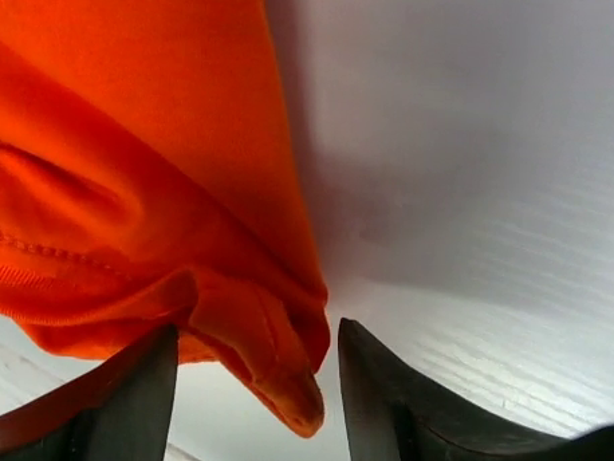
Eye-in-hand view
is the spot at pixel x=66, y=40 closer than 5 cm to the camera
No
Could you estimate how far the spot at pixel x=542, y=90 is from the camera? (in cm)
Approx. 11.2 cm
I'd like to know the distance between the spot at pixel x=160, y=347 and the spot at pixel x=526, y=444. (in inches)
Approx. 3.3 in
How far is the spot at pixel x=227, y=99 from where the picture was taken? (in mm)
Approx. 120 mm
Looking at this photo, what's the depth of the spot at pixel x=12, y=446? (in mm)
Approx. 62 mm
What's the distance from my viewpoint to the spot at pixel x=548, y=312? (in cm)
Approx. 13.9 cm
